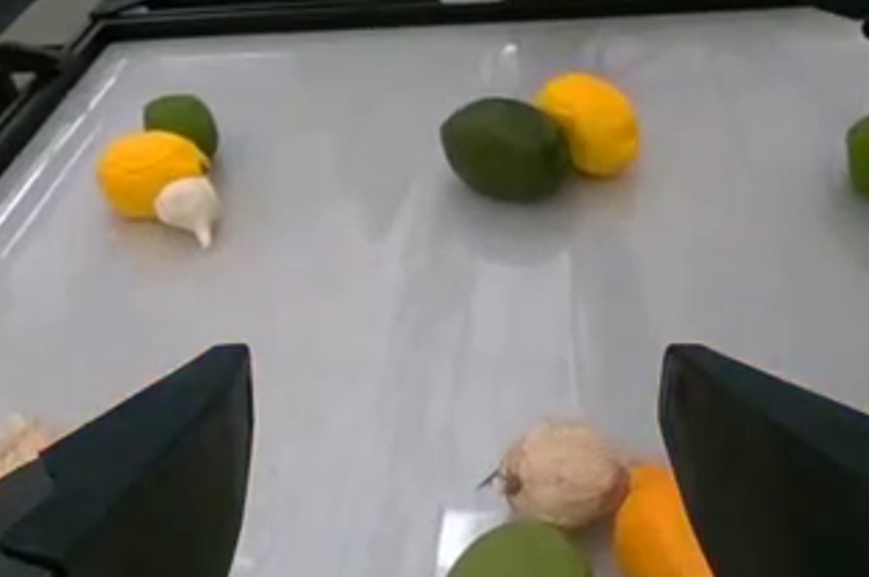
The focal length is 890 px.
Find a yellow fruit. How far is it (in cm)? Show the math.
Position in the image: (581, 100)
Edges: (565, 75), (622, 165)
Apparent span = √((622 − 565)² + (165 − 75)²) = 107 px
Real span ≈ 6.2 cm
Depth = focal length × real span / apparent span = 890 × 6.2 / 107 = 51.6 cm
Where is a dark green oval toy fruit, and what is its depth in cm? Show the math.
Position in the image: (501, 138)
Edges: (465, 107), (550, 193)
Apparent span = √((550 − 465)² + (193 − 107)²) = 121 px
Real span ≈ 6.6 cm
Depth = focal length × real span / apparent span = 890 × 6.6 / 121 = 48.5 cm
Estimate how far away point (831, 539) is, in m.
0.073
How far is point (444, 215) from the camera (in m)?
0.498
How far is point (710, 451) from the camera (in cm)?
9.4
